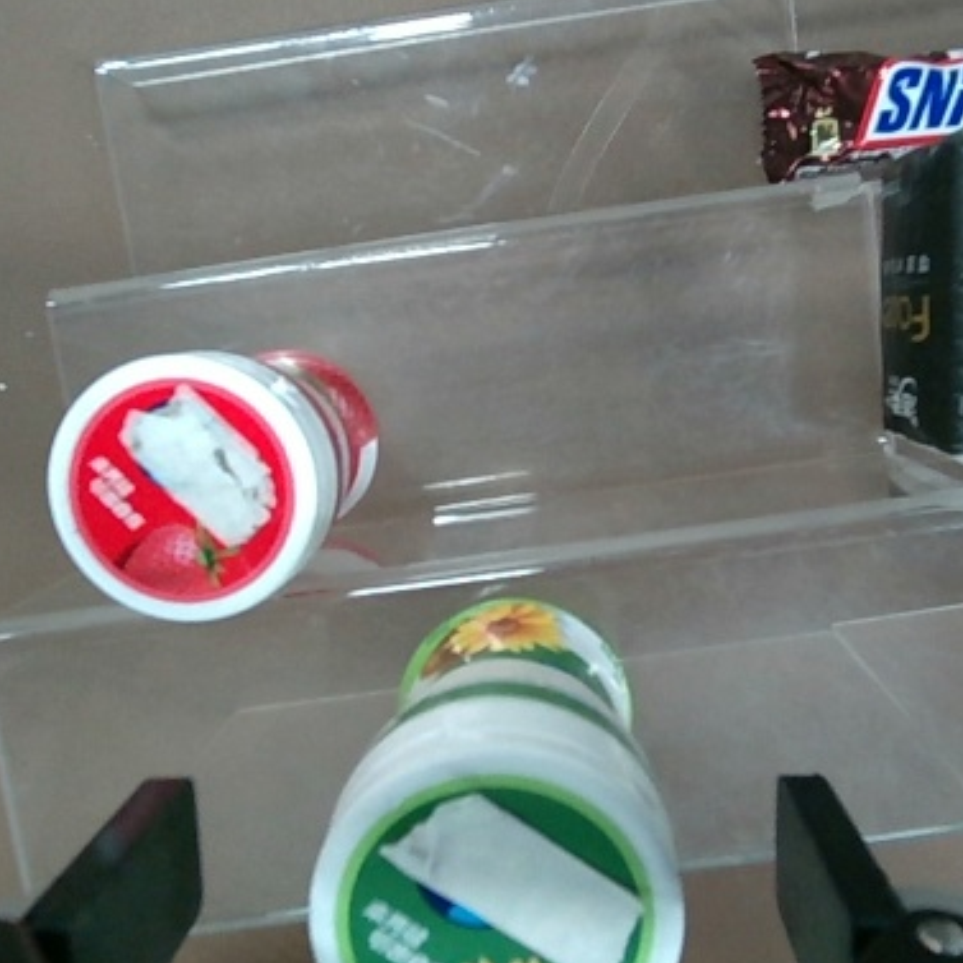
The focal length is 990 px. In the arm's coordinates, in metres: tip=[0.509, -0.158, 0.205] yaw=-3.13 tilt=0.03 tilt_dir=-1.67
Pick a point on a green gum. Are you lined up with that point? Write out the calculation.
Green gum: at (496, 859)
Spot straight below the gripper: (491, 786)
Gap right in the image ≈ 0.002 m
Gap up in the image ≈ -0.002 m
Image right, in the arm's axes = (cos(yaw), sin(yaw)) = (cos(-3.13), sin(-3.13)) = (-1.000, -0.012)
Image up, in the arm's axes = (-sin(yaw), cos(yaw)) = (0.012, -1.000)
Move = gap right * image right + gap up * image up = 0.002 * (-1.000, -0.012) + (-0.002) * (0.012, -1.000) = (-0.002, 0.002) m
New position = tip + move = (0.509, -0.158) + (-0.002, 0.002) = (0.507, -0.156) m
Length of the move = sqrt((-0.002)^2 + 0.002^2) = 0.003 m
Lined up (within 0.02 m)? 0.003 < 0.02, so yes
